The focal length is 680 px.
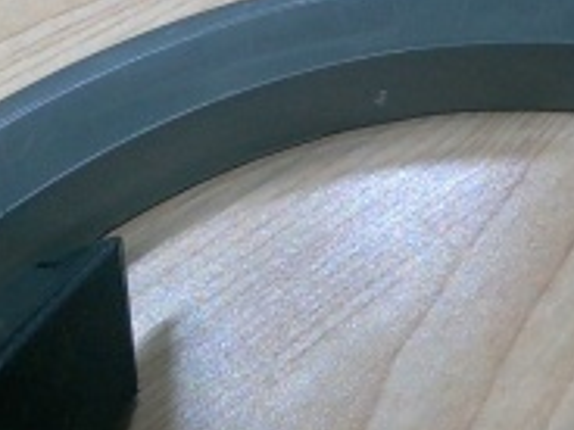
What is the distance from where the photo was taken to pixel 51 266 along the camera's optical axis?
8.5cm

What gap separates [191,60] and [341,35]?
0.02 m

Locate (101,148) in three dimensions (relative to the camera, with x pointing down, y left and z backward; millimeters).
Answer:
(-10, 27, -103)

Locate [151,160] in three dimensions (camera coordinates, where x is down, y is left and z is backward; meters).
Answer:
(-0.008, 0.021, -0.109)

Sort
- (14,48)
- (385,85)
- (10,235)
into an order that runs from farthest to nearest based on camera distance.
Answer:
(14,48) → (385,85) → (10,235)

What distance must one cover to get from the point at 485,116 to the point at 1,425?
9.4cm

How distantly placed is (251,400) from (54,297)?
1.42 inches

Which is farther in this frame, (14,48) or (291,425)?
(14,48)

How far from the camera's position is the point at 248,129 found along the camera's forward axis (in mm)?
115

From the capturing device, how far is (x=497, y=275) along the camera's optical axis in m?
0.11

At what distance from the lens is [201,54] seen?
0.356 feet

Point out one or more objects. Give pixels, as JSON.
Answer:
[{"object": "grey ring", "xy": [375, 57]}]

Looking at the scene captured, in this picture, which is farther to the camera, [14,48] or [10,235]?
[14,48]

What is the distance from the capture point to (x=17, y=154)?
0.332 ft

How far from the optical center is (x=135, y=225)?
115mm

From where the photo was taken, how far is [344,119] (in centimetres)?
12.0

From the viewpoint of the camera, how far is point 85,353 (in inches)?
3.14

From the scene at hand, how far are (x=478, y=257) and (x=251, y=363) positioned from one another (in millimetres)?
40
